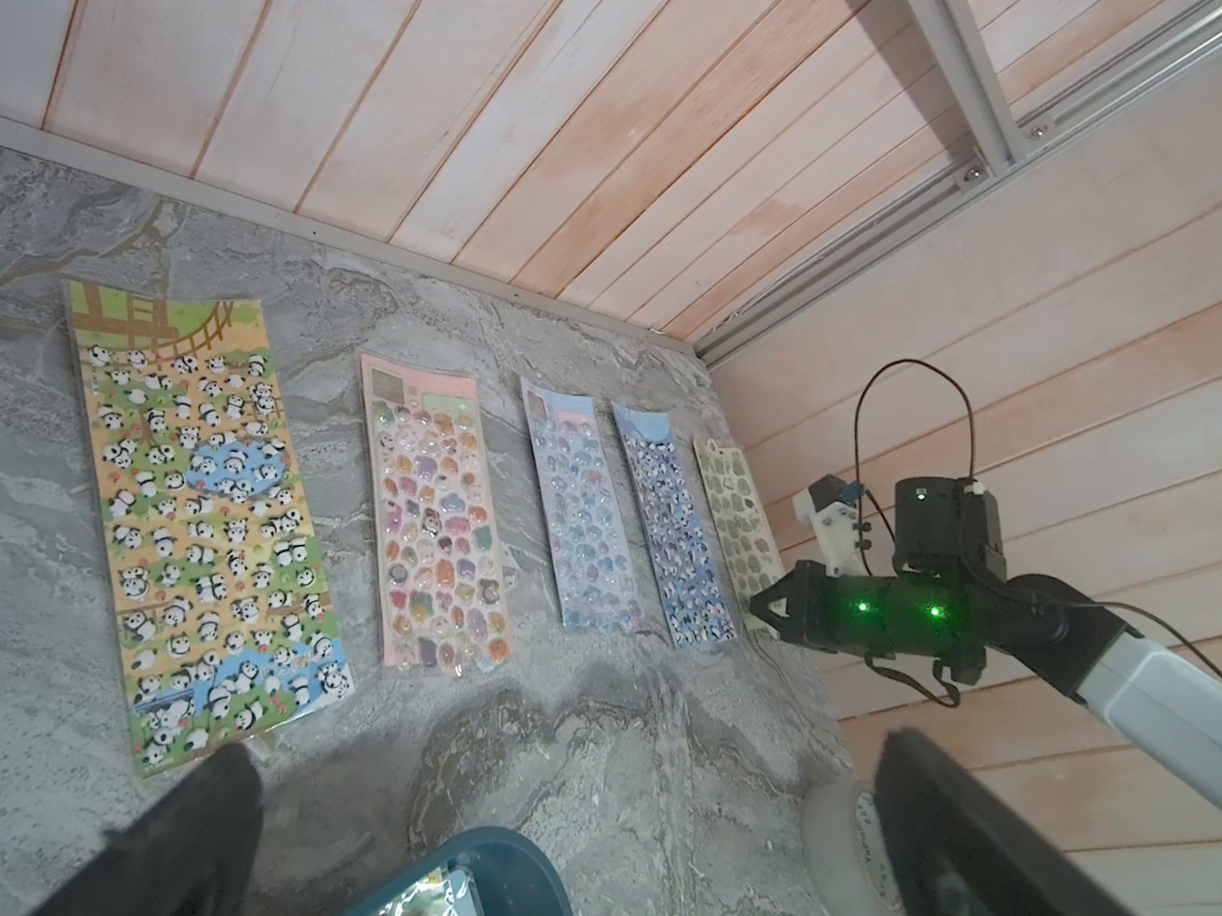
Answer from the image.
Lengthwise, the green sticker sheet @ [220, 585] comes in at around 0.212 m.
